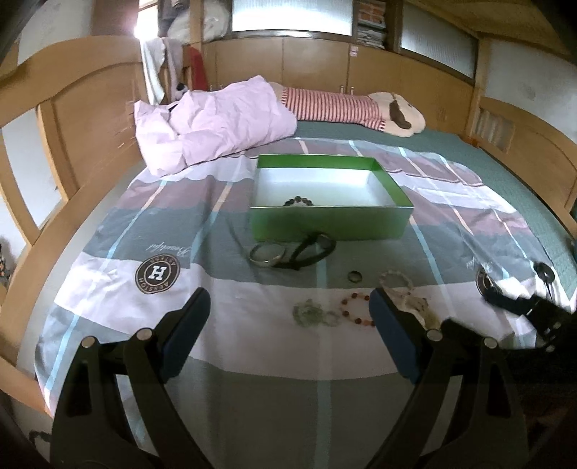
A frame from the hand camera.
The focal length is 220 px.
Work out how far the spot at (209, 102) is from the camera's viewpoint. Around 60.3 cm
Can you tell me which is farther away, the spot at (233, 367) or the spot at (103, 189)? The spot at (103, 189)
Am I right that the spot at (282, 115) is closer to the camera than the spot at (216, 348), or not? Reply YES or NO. NO
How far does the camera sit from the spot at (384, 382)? Around 19.5 cm
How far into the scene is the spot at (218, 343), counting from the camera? Around 23.2 cm
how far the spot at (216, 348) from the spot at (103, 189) Around 50.0 cm
